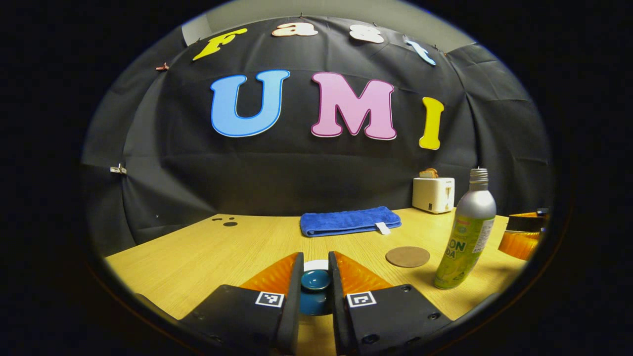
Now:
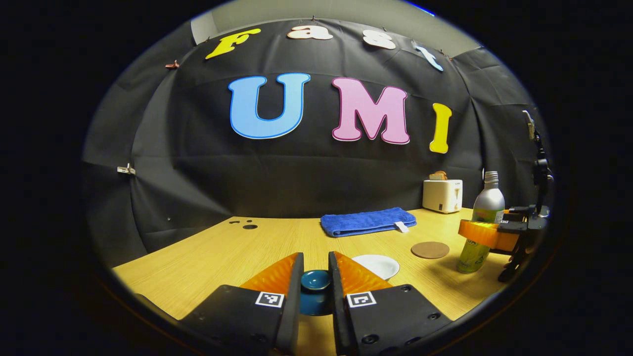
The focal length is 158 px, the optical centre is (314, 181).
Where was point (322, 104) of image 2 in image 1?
[301, 100]
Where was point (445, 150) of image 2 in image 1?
[436, 146]
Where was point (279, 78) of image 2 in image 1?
[258, 76]
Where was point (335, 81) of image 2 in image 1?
[315, 76]
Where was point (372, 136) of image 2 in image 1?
[354, 132]
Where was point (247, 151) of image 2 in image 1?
[227, 149]
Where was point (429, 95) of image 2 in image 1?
[419, 88]
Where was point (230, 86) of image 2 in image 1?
[212, 86]
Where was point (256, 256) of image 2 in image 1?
[226, 253]
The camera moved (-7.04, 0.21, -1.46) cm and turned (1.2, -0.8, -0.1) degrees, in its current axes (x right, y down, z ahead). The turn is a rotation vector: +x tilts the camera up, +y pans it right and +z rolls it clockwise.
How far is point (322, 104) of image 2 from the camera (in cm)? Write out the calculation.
Match in image 1: (301, 100)
Lens distortion: too large to triangulate
Depth ≈ 53.8 cm
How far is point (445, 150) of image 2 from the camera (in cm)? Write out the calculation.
Match in image 1: (436, 146)
Lens distortion: too large to triangulate
Depth ≈ 62.0 cm
